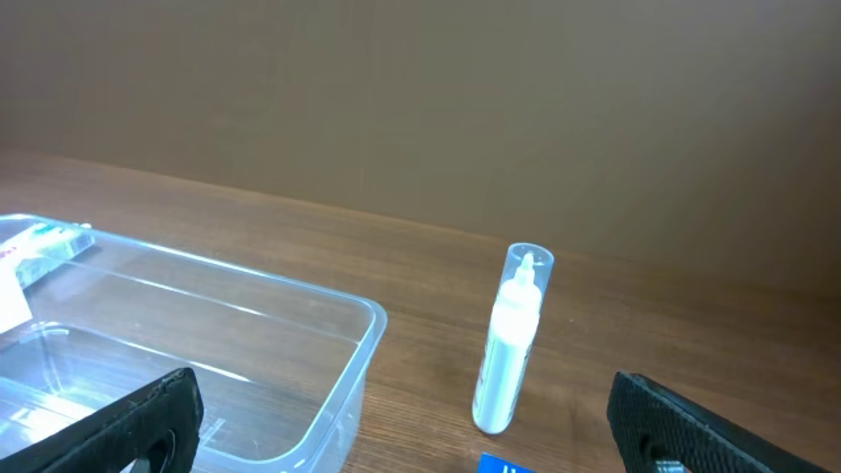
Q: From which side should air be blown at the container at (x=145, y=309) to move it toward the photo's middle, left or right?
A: left
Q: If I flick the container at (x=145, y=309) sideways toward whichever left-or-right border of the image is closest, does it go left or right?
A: left
